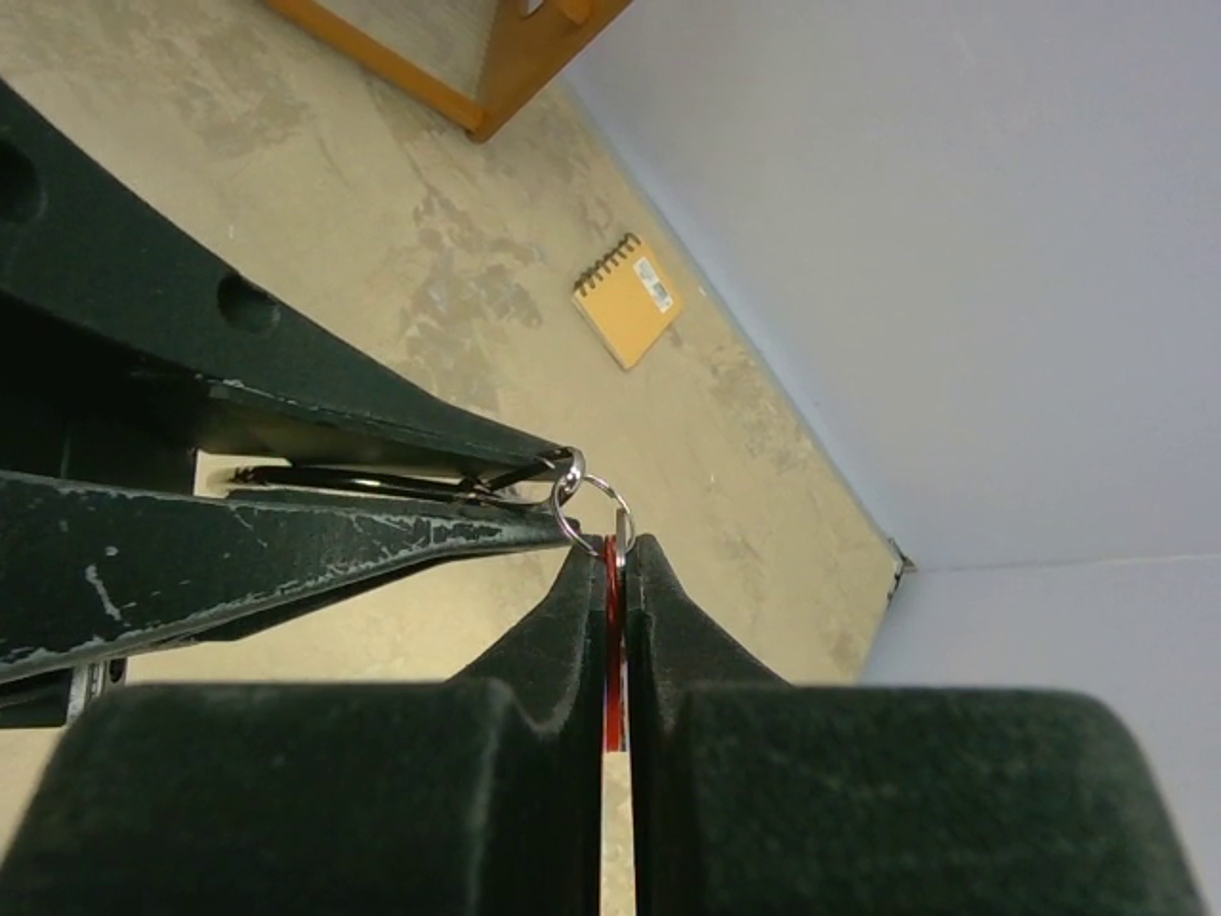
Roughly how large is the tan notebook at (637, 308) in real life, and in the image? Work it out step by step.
Real size: about 8.5 cm
Endpoints: (600, 260), (659, 337)
Size in the image = sqrt((659 - 600)^2 + (337 - 260)^2) = 97 px
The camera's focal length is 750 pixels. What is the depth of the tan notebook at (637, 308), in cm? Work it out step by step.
Depth = focal length * real size / size in the image = 750 * 8.5 / 97 = 65.7 cm
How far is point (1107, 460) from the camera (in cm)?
69.0
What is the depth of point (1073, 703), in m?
0.03
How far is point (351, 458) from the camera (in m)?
0.13
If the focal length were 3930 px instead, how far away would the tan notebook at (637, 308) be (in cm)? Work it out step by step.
Depth = focal length * real size / size in the image = 3930 * 8.5 / 97 = 344.4 cm
